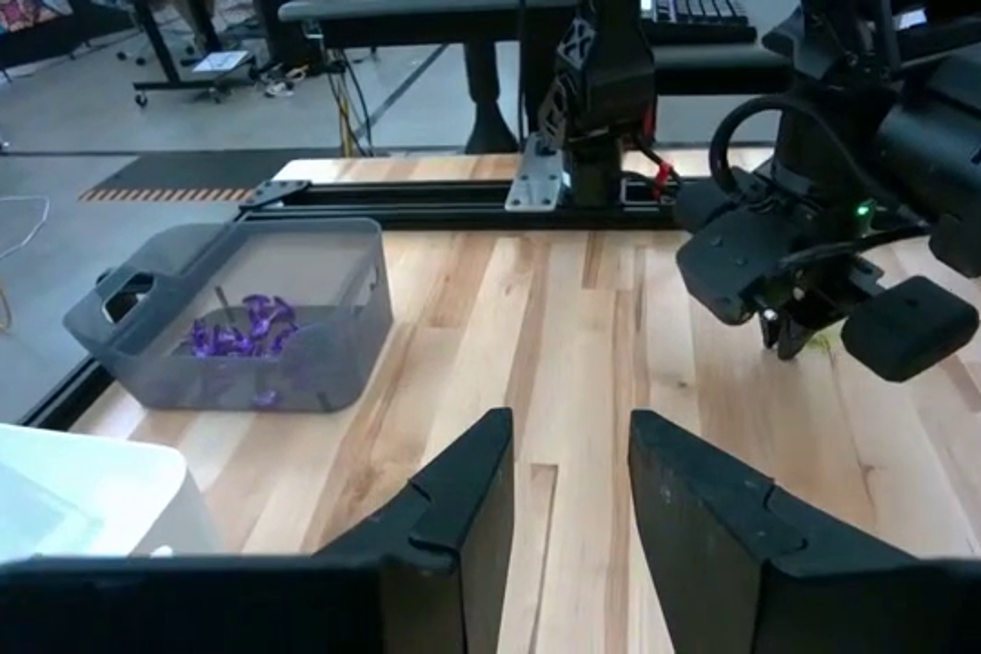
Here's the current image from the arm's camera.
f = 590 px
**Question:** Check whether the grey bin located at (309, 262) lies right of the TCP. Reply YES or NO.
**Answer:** NO.

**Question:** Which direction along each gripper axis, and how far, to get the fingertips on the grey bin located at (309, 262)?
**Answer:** 18.7 centimeters to the left, 5.8 centimeters down and 38.6 centimeters forward.

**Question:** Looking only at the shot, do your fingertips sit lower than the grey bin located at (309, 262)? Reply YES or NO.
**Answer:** YES.

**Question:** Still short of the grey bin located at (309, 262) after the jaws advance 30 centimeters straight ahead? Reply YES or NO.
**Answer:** YES.

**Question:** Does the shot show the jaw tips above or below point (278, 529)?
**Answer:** Above.

